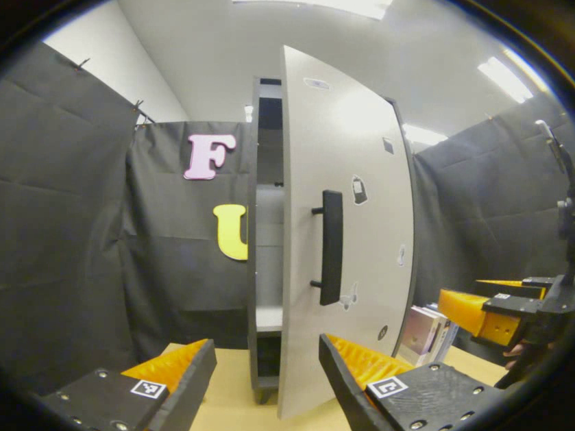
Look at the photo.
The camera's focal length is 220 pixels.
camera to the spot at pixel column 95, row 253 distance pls Roughly 65.0 cm
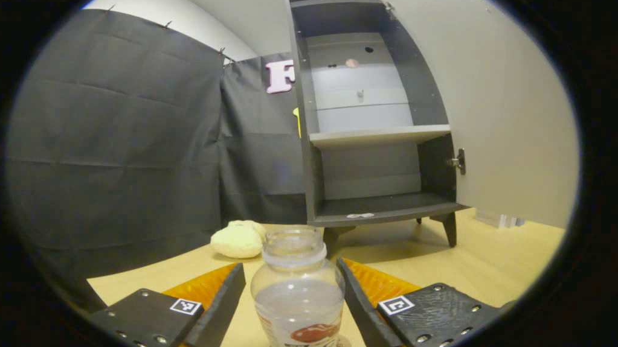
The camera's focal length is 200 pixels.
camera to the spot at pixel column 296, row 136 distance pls Roughly 108.7 cm
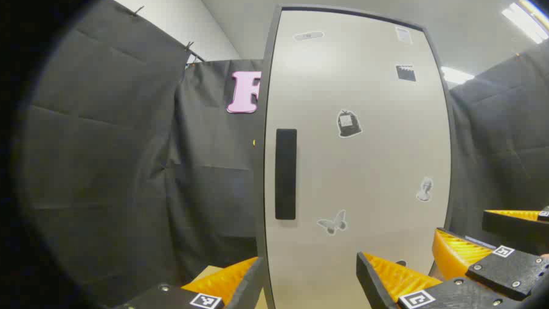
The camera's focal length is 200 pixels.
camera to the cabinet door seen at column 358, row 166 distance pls Roughly 29.1 cm
